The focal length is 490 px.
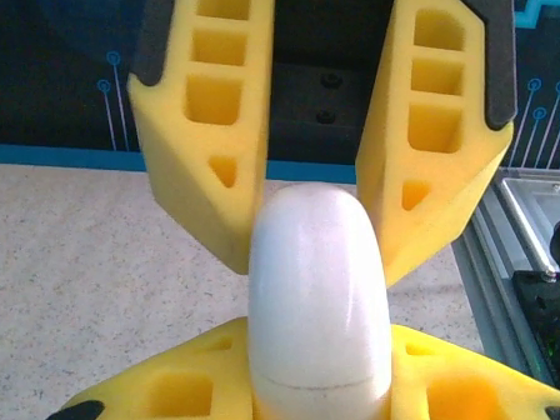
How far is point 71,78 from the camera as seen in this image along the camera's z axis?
640mm

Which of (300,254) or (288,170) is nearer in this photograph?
(300,254)

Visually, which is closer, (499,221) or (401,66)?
(401,66)

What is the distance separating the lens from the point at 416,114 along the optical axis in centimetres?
9.4

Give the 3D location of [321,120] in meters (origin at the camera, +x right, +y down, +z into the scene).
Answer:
(0.014, -0.030, 0.159)

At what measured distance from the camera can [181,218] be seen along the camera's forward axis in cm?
10.1

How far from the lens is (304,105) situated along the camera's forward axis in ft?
0.508

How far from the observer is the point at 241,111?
0.091m

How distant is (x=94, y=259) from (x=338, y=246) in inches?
19.16

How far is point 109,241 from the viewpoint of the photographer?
0.532m

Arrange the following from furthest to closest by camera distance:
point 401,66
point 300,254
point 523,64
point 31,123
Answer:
1. point 31,123
2. point 523,64
3. point 401,66
4. point 300,254

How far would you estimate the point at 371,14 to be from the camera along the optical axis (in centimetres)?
12.9

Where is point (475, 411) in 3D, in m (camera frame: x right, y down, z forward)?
(0.027, 0.028, 0.068)

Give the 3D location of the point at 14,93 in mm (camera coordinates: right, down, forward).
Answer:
(-353, -156, 661)

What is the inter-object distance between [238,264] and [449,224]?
0.042 m

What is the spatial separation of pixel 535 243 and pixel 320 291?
1.802 ft

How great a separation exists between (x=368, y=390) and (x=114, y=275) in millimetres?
465

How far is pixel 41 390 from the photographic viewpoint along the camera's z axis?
39.4cm

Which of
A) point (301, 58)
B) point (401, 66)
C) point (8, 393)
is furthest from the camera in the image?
point (8, 393)

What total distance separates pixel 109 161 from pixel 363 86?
23.49 inches

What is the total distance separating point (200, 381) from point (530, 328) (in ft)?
1.476

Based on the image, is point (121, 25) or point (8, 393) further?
point (121, 25)

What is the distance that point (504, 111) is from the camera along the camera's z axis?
0.301 ft
